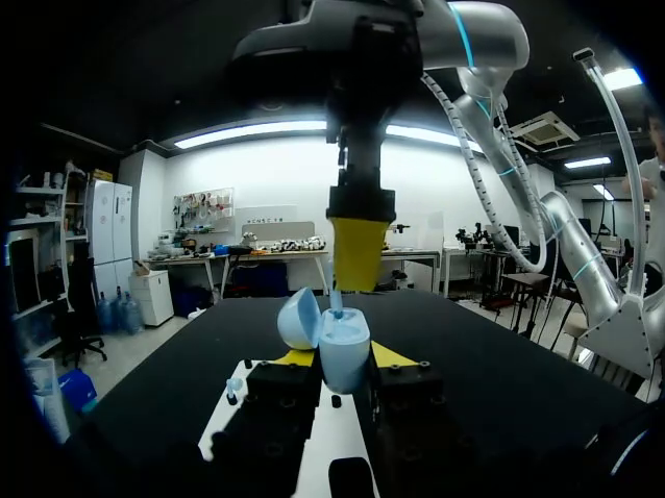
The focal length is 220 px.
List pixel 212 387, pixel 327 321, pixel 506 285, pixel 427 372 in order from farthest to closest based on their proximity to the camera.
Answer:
1. pixel 506 285
2. pixel 212 387
3. pixel 327 321
4. pixel 427 372

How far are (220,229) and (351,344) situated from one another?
333.4cm

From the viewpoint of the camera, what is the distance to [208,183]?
2.94m

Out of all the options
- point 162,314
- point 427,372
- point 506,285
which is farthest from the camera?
point 506,285

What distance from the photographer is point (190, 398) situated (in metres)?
0.19

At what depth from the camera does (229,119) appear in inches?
99.15

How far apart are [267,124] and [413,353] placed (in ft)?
9.81

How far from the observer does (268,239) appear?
2.97 meters

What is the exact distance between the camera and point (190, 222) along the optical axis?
2918 millimetres

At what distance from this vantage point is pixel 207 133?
7.934 feet

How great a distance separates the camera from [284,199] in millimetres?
3019

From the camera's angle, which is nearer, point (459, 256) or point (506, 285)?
point (506, 285)

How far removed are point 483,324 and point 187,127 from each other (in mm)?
3886

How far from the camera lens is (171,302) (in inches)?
86.70

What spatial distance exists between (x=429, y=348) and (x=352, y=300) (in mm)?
321

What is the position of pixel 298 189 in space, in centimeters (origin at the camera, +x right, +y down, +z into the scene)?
(-48.6, -85.3, 303.0)

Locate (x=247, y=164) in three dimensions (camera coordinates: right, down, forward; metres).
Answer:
(-1.291, -1.286, 2.976)

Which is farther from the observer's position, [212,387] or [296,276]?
[296,276]

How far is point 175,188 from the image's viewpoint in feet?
9.52

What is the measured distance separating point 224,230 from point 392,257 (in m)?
2.36

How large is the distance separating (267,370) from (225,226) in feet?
10.80

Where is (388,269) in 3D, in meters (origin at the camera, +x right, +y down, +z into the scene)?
(0.819, 0.297, 3.157)

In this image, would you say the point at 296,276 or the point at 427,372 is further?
the point at 296,276
